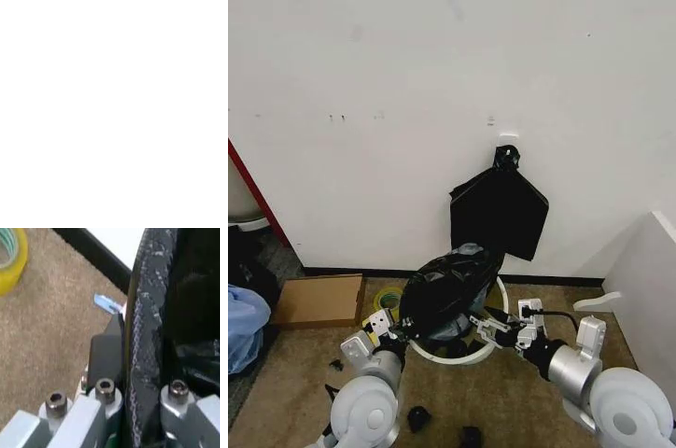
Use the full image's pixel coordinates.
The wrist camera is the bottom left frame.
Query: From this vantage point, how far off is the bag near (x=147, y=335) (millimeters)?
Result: Roughly 93 millimeters
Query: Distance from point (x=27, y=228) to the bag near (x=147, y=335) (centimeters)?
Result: Roughly 46.3 centimeters
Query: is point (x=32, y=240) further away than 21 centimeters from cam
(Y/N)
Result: Y
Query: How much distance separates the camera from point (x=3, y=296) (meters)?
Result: Roughly 0.422 meters
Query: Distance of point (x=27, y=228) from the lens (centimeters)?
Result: Roughly 48.4 centimeters
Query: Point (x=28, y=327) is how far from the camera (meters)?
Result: Roughly 0.433 meters
